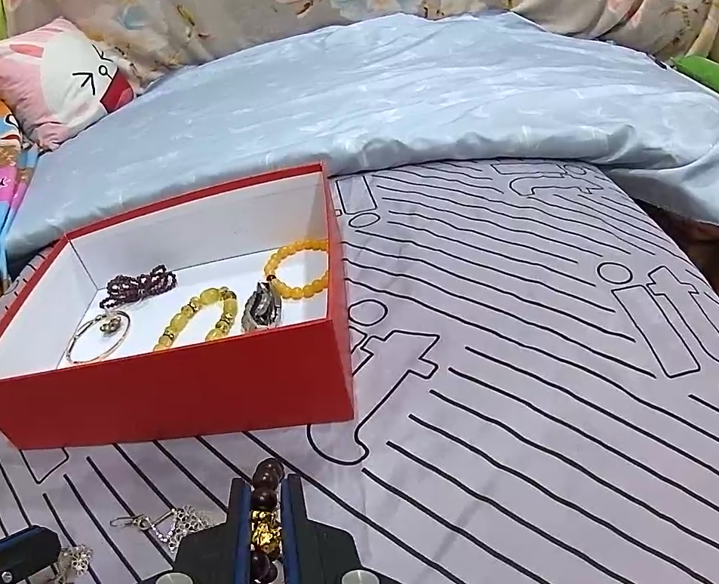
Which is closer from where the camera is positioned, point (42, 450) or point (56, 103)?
point (42, 450)

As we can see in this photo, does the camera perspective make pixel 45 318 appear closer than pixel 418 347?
No

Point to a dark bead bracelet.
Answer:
(265, 530)

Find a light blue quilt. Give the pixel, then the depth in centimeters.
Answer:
[416,90], 59.6 centimeters

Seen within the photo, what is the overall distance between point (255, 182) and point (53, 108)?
817 mm

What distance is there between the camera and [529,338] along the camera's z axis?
257 millimetres

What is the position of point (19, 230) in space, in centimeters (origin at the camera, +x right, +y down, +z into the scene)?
(-42.2, -9.9, 47.9)

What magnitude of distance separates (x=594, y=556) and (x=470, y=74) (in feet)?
2.179

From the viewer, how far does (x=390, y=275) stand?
1.056 ft

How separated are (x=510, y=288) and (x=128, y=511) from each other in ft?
0.857

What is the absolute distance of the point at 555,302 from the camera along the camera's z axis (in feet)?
0.910

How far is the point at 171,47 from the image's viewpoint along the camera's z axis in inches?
41.55

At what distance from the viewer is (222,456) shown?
223 mm

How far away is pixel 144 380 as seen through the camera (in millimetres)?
203

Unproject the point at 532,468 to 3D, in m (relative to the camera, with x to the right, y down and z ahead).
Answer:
(0.082, 0.076, 0.194)

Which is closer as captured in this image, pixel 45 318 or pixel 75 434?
pixel 75 434

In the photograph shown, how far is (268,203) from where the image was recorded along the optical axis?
352 mm

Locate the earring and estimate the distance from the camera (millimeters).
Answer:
[74, 562], 175 millimeters

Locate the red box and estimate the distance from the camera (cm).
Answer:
(174, 403), 21.5 cm

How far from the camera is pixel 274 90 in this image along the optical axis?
728 mm

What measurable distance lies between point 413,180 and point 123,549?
1.260 feet
